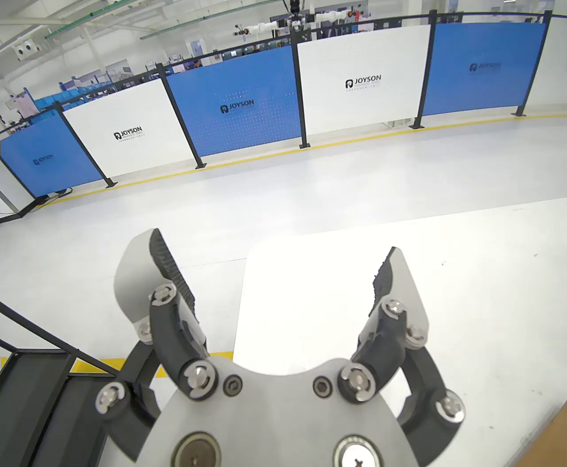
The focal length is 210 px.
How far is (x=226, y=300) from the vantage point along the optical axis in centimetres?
121.1

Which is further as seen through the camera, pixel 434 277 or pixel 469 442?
pixel 434 277

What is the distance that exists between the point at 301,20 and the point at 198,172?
272.9 centimetres

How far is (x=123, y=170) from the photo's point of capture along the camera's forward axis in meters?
2.794

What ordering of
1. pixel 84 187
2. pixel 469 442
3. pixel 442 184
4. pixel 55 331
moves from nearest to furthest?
pixel 469 442, pixel 55 331, pixel 442 184, pixel 84 187

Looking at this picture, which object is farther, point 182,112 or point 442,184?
point 182,112

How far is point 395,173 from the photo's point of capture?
6.077 ft

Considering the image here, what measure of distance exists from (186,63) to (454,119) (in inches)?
125.00

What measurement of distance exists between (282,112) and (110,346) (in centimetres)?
257.1

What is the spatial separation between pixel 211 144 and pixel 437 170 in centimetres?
241.0

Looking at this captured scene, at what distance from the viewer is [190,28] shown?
10.769 feet

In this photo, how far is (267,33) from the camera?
305.1 cm

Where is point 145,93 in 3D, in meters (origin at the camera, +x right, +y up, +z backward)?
(-1.423, 1.600, -2.211)

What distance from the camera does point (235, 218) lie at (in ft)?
5.776

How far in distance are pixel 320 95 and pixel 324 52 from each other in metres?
0.391

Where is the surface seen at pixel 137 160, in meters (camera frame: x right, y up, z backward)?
(-1.813, 1.038, -2.708)

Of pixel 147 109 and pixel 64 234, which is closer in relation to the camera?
pixel 64 234

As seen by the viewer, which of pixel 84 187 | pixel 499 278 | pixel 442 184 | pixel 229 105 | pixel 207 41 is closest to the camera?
pixel 499 278

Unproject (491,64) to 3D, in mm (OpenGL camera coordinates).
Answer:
(2484, 2016, -2120)

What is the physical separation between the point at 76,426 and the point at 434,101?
12.865 ft

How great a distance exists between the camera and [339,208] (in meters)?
1.643

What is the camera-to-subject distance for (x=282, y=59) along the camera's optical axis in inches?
80.94

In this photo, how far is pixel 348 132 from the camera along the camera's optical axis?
2.626 m
